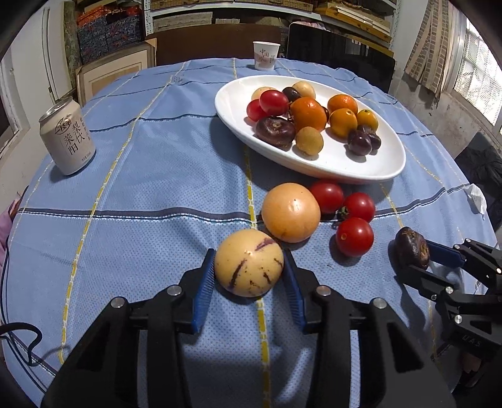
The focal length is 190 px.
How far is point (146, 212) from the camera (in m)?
0.147
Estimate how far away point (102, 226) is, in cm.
13.5
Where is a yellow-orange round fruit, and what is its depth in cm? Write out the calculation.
Position in the image: (290, 208)
Edges: (274, 187), (306, 238)
Apparent size = sqrt((306 - 274)**2 + (238 - 187)**2) = 60 px
True size ~ 4.3 cm
Distance = focal length * true size / apparent size = 190 * 4.3 / 60 = 13.6 cm
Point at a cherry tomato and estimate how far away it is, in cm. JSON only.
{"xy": [354, 233], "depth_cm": 12.0}
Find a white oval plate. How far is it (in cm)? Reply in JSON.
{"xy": [337, 163], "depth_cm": 18.7}
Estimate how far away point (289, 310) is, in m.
0.110
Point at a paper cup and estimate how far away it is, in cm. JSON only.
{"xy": [265, 51], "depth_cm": 37.6}
